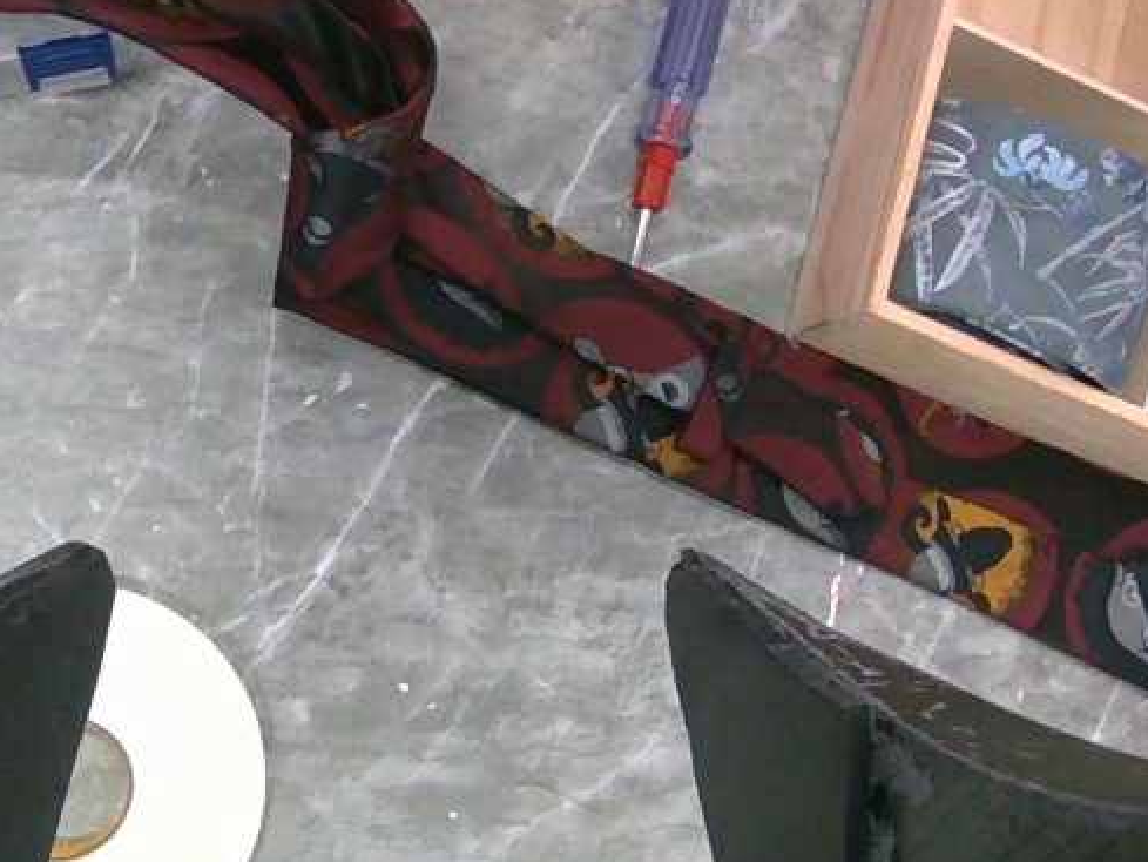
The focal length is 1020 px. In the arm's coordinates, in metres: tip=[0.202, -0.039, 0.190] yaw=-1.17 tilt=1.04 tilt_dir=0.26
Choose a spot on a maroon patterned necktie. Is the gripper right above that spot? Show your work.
Maroon patterned necktie: pixel (430, 268)
Spot straight below the gripper: (270, 574)
Gap right in the image ≈ 0.049 m
Gap up in the image ≈ 0.102 m
Image right, in the arm's axes = (cos(yaw), sin(yaw)) = (cos(-1.17), sin(-1.17)) = (0.390, -0.921)
Image up, in the arm's axes = (-sin(yaw), cos(yaw)) = (0.921, 0.390)
Move = gap right × image right + gap up × image up = 0.049 × (0.390, -0.921) + 0.102 × (0.921, 0.390) = (0.113, -0.005) m
Goal = tip + move = (0.202, -0.039) + (0.113, -0.005) = (0.315, -0.044) m
Length of the move = √(0.113² + (-0.005)²) = 0.113 m
Lined up (within 0.02 m)? 0.113 ≥ 0.02, so no
